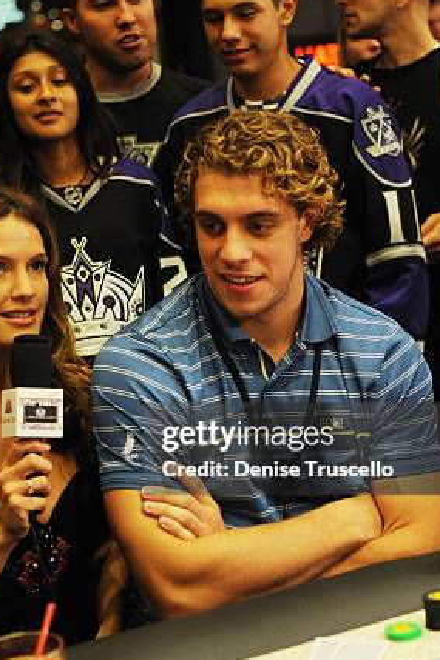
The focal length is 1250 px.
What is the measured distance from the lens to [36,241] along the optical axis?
2372 mm

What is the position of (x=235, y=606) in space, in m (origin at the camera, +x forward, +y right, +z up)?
(1.78, 0.02, -0.39)

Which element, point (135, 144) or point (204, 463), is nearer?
point (204, 463)

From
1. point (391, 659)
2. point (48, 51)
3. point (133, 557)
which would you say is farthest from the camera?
point (48, 51)

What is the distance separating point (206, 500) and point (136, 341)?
31cm

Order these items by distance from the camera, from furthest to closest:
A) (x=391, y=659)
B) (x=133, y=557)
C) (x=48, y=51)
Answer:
(x=48, y=51), (x=133, y=557), (x=391, y=659)

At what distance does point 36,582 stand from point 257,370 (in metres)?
0.53

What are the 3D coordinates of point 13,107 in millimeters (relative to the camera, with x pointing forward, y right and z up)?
(2943, -488, 527)

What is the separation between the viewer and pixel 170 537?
6.73 feet

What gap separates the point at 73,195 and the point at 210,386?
0.84 meters

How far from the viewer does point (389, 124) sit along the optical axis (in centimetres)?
297

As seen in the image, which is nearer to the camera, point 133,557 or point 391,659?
point 391,659

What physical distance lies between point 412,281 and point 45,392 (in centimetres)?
138

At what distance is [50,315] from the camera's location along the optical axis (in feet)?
7.85

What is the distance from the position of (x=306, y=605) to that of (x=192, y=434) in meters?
0.51

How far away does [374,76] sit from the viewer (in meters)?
3.41

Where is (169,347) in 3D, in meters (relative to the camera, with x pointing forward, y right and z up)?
(2.23, -0.09, -0.03)

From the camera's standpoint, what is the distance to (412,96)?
129 inches

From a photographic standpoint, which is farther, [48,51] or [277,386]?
[48,51]

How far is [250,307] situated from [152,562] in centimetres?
50

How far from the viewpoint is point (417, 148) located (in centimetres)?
323

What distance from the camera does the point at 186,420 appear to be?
2213mm

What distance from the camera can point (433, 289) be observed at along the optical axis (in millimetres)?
3300
